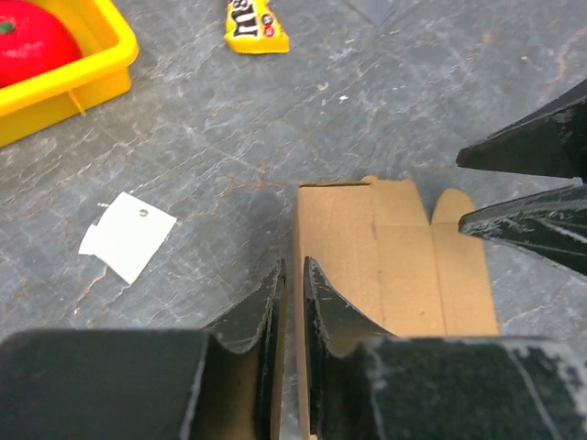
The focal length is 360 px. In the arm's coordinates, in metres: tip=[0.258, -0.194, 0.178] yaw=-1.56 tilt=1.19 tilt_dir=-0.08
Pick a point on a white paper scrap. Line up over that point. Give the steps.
White paper scrap: pixel (131, 229)
Going straight down, the gripper lands at: (257, 303)
Gap right in the picture ≈ -0.105 m
Gap up in the picture ≈ 0.058 m
Picture right, in the arm's axes = (cos(yaw), sin(yaw)) = (cos(-1.56), sin(-1.56)) = (0.011, -1.000)
Picture up, in the arm's axes = (-sin(yaw), cos(yaw)) = (1.000, 0.011)
Move = gap right × picture right + gap up × picture up = -0.105 × (0.011, -1.000) + 0.058 × (1.000, 0.011) = (0.057, 0.106) m
Goal = tip + move = (0.258, -0.194) + (0.057, 0.106) = (0.315, -0.088) m
Length of the move = √(0.057² + 0.106²) = 0.120 m
Lined up already (within 0.02 m)? 0.120 ≥ 0.02, so no
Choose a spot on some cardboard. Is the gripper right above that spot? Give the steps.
Cardboard: pixel (416, 275)
Going straight down, the gripper lands at: (257, 303)
Gap right in the picture ≈ 0.150 m
Gap up in the picture ≈ 0.027 m
Picture right, in the arm's axes = (cos(yaw), sin(yaw)) = (cos(-1.56), sin(-1.56)) = (0.011, -1.000)
Picture up, in the arm's axes = (-sin(yaw), cos(yaw)) = (1.000, 0.011)
Move = gap right × picture right + gap up × picture up = 0.150 × (0.011, -1.000) + 0.027 × (1.000, 0.011) = (0.029, -0.150) m
Goal = tip + move = (0.258, -0.194) + (0.029, -0.150) = (0.287, -0.344) m
Length of the move = √(0.029² + (-0.150)²) = 0.153 m
Lined up (within 0.02 m)? 0.153 ≥ 0.02, so no
